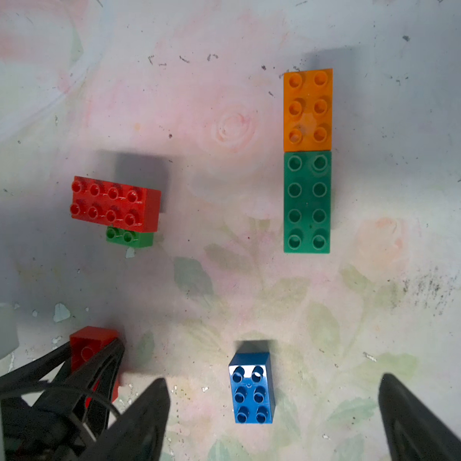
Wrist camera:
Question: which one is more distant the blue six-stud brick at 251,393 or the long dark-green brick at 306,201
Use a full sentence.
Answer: Between the blue six-stud brick at 251,393 and the long dark-green brick at 306,201, the object deeper in the scene is the blue six-stud brick.

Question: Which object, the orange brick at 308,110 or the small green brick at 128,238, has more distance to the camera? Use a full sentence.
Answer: From the camera's viewpoint, the farther of the orange brick at 308,110 and the small green brick at 128,238 is the small green brick.

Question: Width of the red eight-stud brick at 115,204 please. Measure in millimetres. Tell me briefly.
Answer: The red eight-stud brick at 115,204 is roughly 31mm across.

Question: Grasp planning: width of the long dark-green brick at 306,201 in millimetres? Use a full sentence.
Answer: To grasp the long dark-green brick at 306,201, the gripper must open about 31mm.

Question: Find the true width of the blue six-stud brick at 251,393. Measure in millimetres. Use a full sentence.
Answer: To fit around the blue six-stud brick at 251,393, the fingers should spread 35mm.

